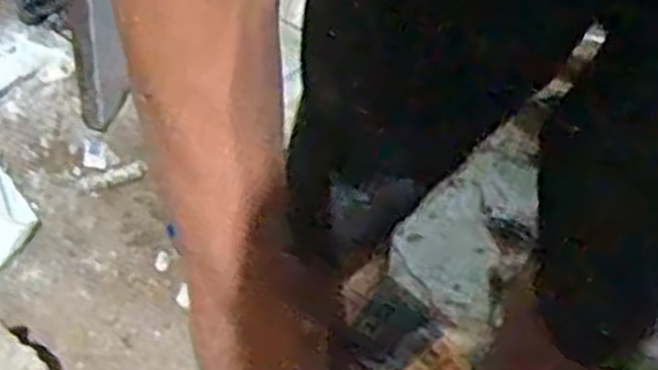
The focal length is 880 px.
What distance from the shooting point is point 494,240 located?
127.2 centimetres

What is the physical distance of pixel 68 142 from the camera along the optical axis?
1.301m

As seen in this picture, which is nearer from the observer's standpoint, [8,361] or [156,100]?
[156,100]

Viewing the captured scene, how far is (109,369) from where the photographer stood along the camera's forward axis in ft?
3.489

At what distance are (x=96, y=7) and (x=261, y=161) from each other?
2.673 feet

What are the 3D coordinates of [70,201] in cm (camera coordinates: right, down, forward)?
(-37.0, 2.4, 122.7)

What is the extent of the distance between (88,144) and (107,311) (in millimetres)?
296

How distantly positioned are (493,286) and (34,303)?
61.3 centimetres

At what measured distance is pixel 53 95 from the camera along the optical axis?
1368 mm

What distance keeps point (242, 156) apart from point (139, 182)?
911 mm

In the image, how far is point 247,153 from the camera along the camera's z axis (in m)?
0.410

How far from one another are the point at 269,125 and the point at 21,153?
3.158 ft

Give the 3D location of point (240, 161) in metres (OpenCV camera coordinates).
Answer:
(-0.042, -0.011, 0.407)

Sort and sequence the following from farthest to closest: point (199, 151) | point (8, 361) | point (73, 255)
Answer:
point (73, 255) > point (8, 361) > point (199, 151)

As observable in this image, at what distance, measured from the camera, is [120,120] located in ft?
4.394

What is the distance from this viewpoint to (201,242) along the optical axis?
40.9cm

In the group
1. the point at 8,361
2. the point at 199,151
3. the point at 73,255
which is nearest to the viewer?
the point at 199,151

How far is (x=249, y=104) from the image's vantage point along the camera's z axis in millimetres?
412

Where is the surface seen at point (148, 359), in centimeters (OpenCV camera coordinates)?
(-22.6, 21.7, 108.3)

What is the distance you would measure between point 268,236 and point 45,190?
2.922 ft

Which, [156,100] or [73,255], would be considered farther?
[73,255]

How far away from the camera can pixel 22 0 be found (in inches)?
57.46
